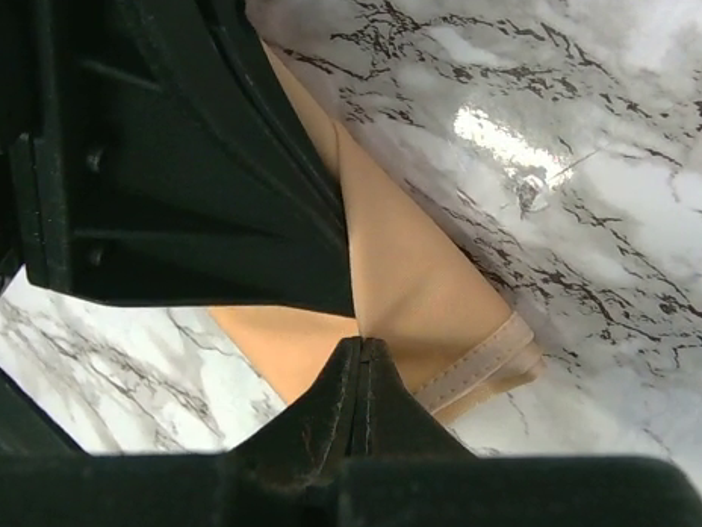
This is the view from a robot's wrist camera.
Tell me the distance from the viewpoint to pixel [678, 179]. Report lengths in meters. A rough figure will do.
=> 0.12
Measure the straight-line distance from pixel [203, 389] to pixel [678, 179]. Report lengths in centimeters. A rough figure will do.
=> 20
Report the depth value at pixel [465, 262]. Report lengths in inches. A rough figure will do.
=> 6
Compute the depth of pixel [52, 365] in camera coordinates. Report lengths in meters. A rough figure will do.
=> 0.34
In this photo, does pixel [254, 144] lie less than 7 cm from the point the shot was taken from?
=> No
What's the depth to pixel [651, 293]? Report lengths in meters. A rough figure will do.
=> 0.13
